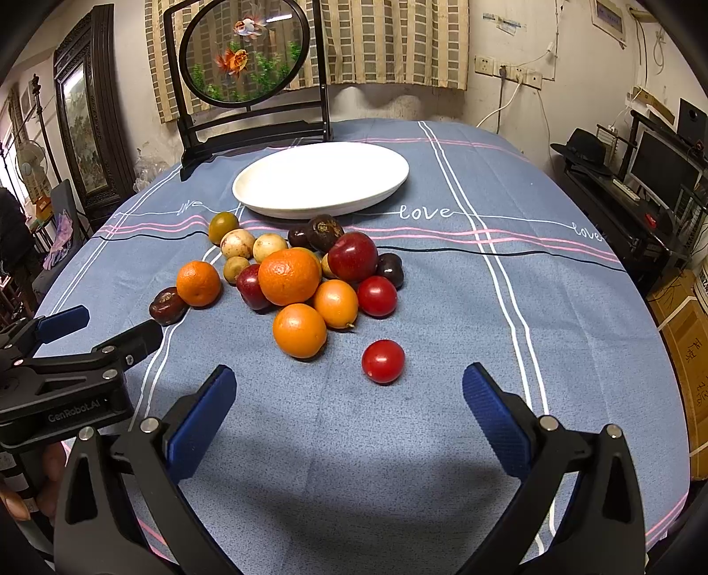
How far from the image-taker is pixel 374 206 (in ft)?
1.109

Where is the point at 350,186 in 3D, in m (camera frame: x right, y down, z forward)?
(0.000, -0.147, 0.373)

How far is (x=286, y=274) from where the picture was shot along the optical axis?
18.7 cm

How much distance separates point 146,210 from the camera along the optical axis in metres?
0.409

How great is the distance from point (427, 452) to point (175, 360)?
0.694 feet

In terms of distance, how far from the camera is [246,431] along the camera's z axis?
0.157m

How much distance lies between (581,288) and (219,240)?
0.413 meters

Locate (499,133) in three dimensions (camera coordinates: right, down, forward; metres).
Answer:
(0.681, -0.710, 0.959)

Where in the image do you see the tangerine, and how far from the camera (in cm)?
(300, 331), 18.0 cm

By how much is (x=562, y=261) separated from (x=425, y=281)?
0.557ft

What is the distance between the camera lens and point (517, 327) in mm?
195

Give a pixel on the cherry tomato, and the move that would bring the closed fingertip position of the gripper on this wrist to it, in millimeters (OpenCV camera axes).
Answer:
(383, 361), offset (20, 10, 41)

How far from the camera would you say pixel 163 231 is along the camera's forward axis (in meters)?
0.348

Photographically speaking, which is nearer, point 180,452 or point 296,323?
point 180,452

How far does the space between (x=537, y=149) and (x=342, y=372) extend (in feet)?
4.628

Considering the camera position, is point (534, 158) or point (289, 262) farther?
point (534, 158)

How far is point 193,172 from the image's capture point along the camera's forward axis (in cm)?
52.3

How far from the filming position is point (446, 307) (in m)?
0.219

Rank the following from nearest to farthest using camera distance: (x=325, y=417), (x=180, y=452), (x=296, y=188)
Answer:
(x=180, y=452) < (x=325, y=417) < (x=296, y=188)
